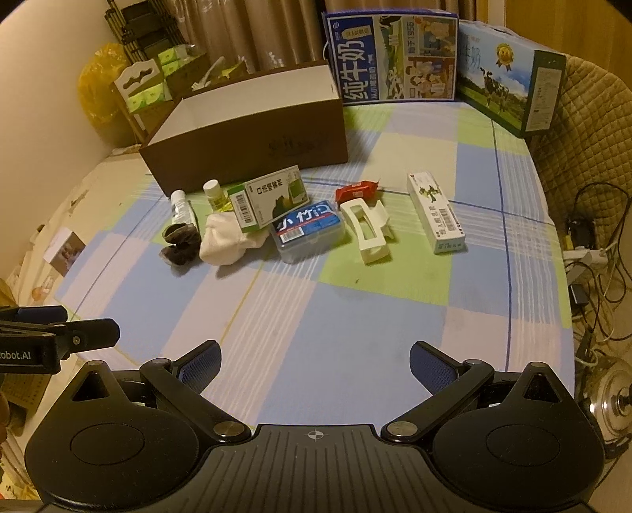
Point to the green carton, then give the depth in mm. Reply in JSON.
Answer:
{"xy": [269, 201], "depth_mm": 341}

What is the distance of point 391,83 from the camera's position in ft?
1.768

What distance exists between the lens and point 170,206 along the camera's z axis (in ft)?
1.587

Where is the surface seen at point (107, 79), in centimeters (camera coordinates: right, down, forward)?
(-114.0, -106.2, 104.7)

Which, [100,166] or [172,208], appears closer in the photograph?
[172,208]

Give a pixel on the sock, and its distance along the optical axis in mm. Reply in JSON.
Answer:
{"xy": [225, 241], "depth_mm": 343}

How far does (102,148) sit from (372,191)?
6.256 feet

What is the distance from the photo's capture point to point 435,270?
1.057 ft

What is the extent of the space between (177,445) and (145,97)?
1518mm

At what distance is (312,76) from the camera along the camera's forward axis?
53.5 cm

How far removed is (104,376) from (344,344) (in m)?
0.243

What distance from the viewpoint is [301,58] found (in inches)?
55.27

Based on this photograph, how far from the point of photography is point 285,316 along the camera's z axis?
0.317 m

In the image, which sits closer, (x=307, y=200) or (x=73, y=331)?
(x=73, y=331)

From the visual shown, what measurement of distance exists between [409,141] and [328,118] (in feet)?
0.577

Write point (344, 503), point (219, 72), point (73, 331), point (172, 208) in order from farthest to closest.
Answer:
point (219, 72) → point (172, 208) → point (73, 331) → point (344, 503)

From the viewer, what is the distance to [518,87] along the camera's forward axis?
37.8 centimetres

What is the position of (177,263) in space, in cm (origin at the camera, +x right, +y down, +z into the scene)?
(-18.5, -1.2, 36.5)

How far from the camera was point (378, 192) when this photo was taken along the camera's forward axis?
414 millimetres
